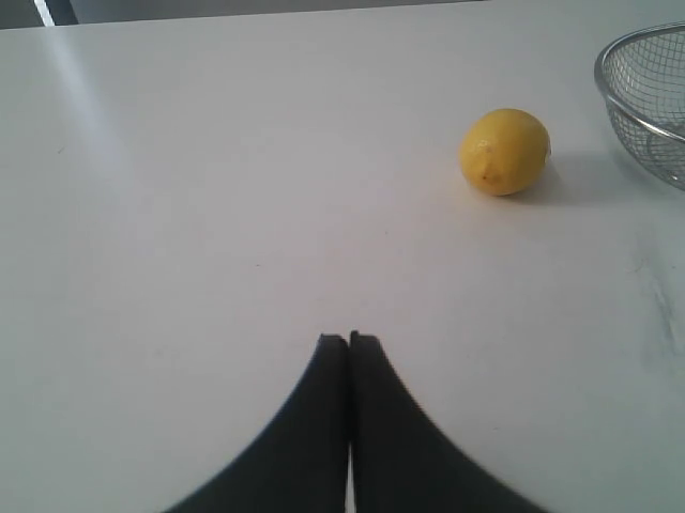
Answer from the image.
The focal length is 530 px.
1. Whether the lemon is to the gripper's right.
yes
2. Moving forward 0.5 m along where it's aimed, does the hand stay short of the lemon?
no
